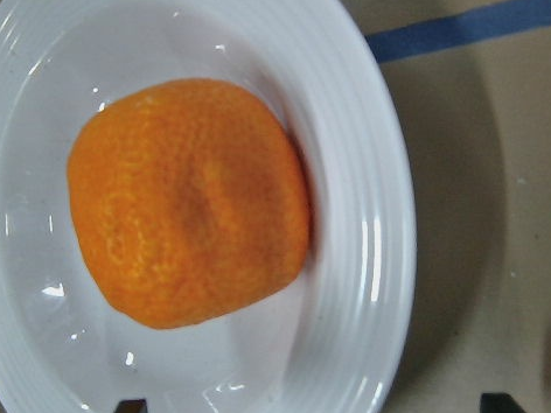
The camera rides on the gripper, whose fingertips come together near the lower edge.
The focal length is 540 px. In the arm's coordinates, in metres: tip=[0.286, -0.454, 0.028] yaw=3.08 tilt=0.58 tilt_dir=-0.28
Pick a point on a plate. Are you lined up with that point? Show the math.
Plate: at (264, 393)
Where the gripper would land: (320, 401)
Offset right in the picture: about -0.025 m
Offset up in the picture: about -0.004 m
Picture right, in the arm's axes = (cos(yaw), sin(yaw)) = (cos(3.08), sin(3.08)) = (-0.998, 0.062)
Picture up, in the arm's axes = (-sin(yaw), cos(yaw)) = (-0.062, -0.998)
Move = offset right * picture right + offset up * picture up = -0.025 * (-0.998, 0.062) + (-0.004) * (-0.062, -0.998) = (0.025, 0.002) m
Target = tip + move = (0.286, -0.454) + (0.025, 0.002) = (0.311, -0.452) m
Length of the move = sqrt(0.025^2 + 0.002^2) = 0.025 m
Lined up (within 0.02 m)? 0.025 >= 0.02, so no
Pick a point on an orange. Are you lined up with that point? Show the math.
Orange: at (189, 201)
Where the gripper would land: (320, 401)
Offset right in the picture: about -0.013 m
Offset up in the picture: about 0.060 m
Picture right, in the arm's axes = (cos(yaw), sin(yaw)) = (cos(3.08), sin(3.08)) = (-0.998, 0.062)
Picture up, in the arm's axes = (-sin(yaw), cos(yaw)) = (-0.062, -0.998)
Move = offset right * picture right + offset up * picture up = -0.013 * (-0.998, 0.062) + 0.060 * (-0.062, -0.998) = (0.009, -0.061) m
Target = tip + move = (0.286, -0.454) + (0.009, -0.061) = (0.295, -0.515) m
Length of the move = sqrt(0.009^2 + (-0.061)^2) = 0.062 m
Lined up (within 0.02 m)? 0.062 >= 0.02, so no
